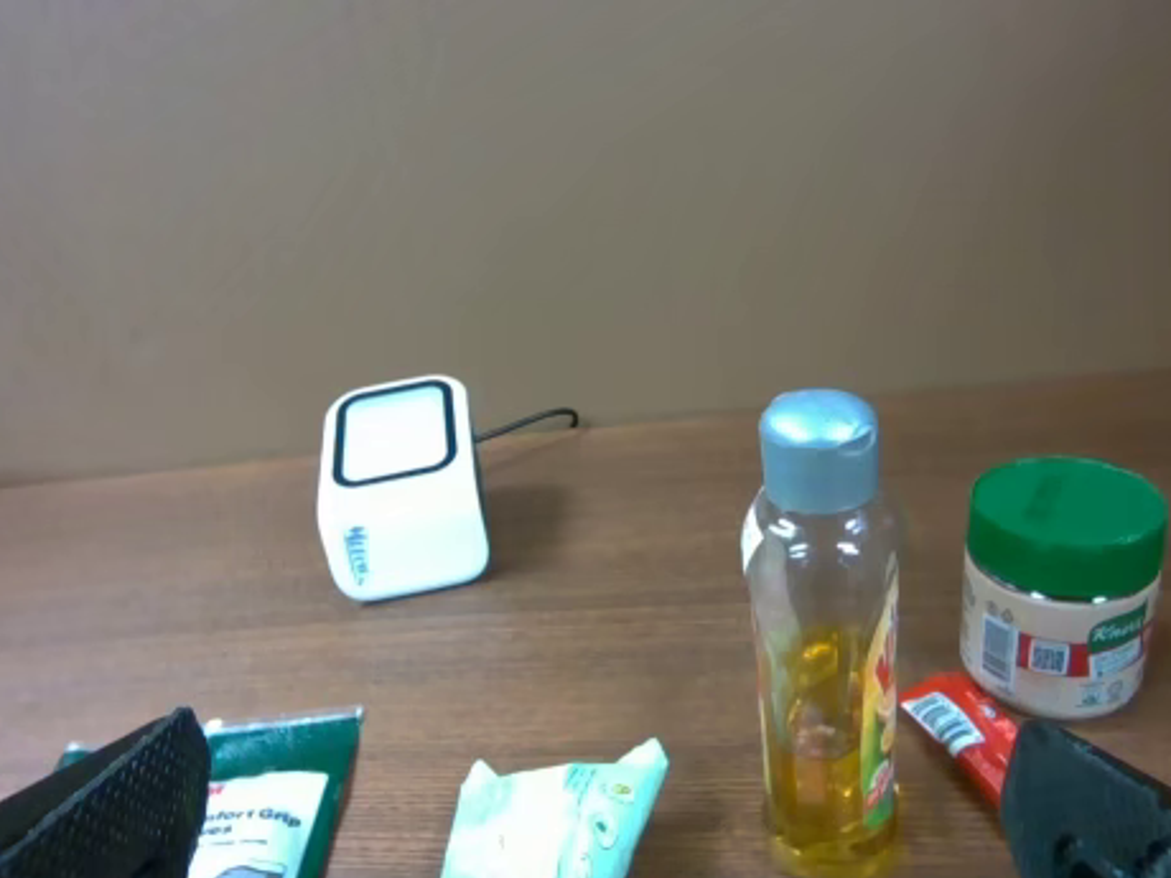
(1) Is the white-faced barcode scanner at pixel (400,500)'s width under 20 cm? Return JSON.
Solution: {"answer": true}
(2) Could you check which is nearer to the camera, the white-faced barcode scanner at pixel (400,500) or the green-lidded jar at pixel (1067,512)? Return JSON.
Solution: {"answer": "green-lidded jar"}
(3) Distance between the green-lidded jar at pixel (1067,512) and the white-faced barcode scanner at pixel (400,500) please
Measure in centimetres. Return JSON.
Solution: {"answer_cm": 32}
